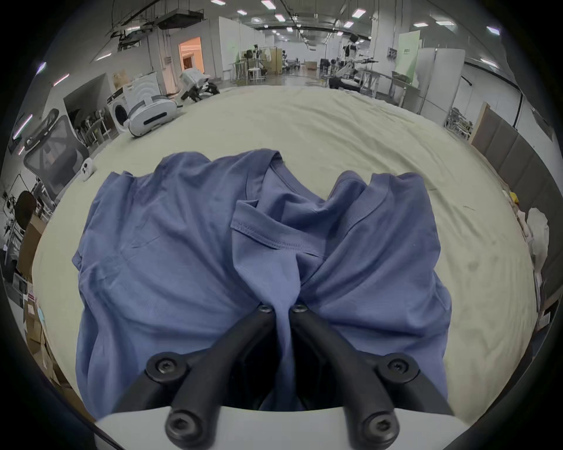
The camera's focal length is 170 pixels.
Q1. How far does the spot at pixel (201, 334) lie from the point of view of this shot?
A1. 88 millimetres.

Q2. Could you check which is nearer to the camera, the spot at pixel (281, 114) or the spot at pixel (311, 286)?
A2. The spot at pixel (311, 286).

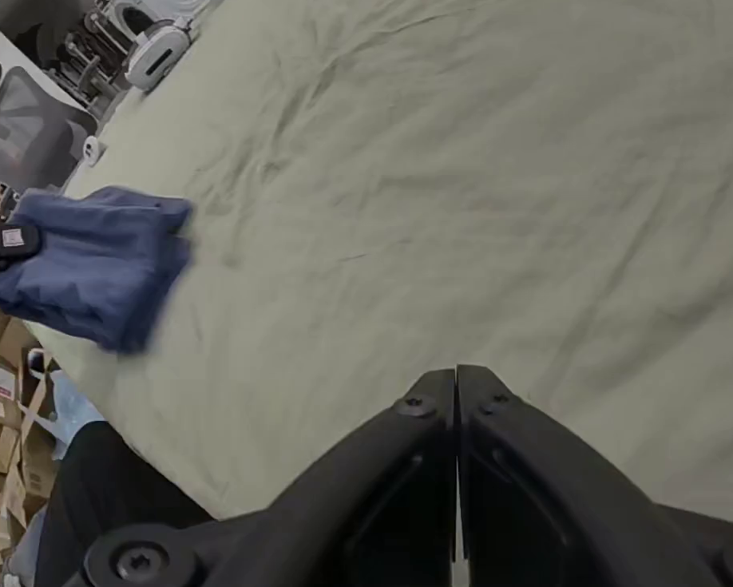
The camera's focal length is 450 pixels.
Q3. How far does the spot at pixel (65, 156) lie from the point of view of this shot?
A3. 1638 millimetres.

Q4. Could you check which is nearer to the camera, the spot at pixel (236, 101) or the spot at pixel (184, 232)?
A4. The spot at pixel (184, 232).

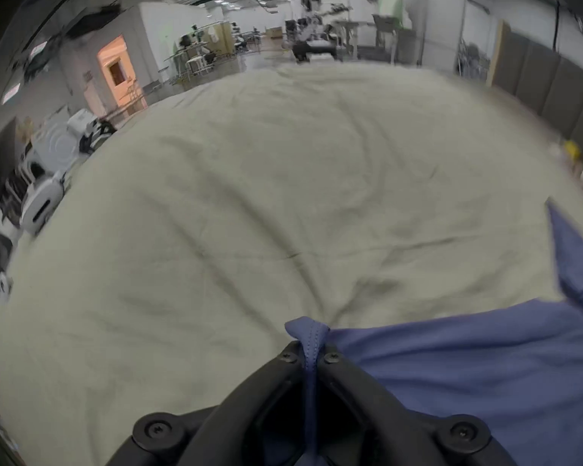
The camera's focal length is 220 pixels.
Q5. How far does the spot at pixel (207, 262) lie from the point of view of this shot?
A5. 165 millimetres.

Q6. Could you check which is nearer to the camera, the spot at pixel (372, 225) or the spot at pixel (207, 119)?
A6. The spot at pixel (372, 225).

